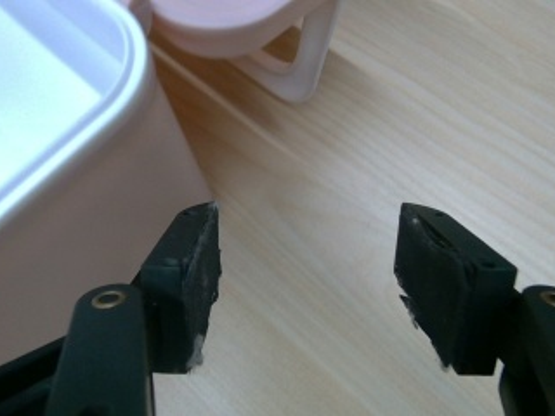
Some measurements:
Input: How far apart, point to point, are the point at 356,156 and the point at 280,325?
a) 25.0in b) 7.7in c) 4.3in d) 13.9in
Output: c
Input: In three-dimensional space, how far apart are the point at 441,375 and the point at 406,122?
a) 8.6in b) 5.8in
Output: b
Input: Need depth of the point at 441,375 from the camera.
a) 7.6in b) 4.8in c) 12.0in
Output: a
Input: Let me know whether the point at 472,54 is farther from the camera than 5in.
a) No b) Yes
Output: b
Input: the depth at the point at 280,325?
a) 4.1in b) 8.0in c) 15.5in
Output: b
